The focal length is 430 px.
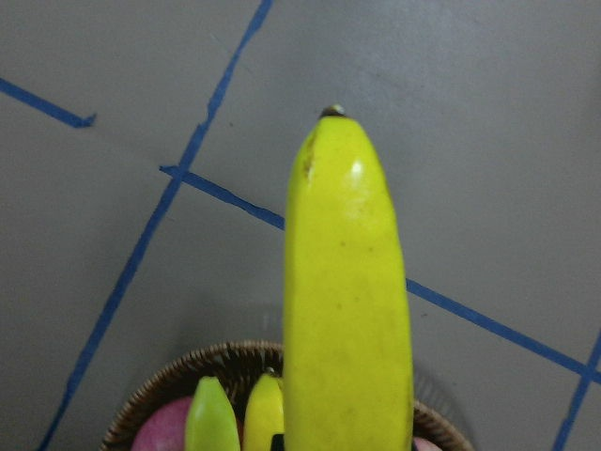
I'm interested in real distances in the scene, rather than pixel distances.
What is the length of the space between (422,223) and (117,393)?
29.3 cm

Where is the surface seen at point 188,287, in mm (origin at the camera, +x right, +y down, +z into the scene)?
(-95, 54, 364)

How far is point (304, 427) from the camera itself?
0.330 ft

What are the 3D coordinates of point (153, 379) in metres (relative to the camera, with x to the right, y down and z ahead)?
(-0.108, 0.113, 0.317)

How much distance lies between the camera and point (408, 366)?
106 mm

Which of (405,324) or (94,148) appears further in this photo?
(94,148)

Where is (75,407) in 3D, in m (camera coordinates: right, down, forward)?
(-0.184, 0.149, 0.353)

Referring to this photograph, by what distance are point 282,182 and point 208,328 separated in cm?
13.8

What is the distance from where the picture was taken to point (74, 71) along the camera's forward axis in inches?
14.42

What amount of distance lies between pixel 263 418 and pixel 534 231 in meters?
0.283

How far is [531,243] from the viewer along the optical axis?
0.388m

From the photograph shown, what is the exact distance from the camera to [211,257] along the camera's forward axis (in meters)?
0.367

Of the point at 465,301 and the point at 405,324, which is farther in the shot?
the point at 465,301

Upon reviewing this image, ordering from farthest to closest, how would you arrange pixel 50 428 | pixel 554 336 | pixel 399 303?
pixel 554 336
pixel 50 428
pixel 399 303

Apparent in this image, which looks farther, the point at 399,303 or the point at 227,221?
the point at 227,221

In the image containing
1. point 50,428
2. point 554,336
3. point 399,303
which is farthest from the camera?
point 554,336

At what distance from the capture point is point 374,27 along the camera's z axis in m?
0.387

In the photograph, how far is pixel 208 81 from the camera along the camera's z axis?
37.4 cm

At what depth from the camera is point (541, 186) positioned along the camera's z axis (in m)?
0.391

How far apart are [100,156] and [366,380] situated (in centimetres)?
33.6

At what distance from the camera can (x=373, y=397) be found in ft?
0.325

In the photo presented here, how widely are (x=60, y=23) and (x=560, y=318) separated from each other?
0.504 meters

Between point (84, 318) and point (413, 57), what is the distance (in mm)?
361
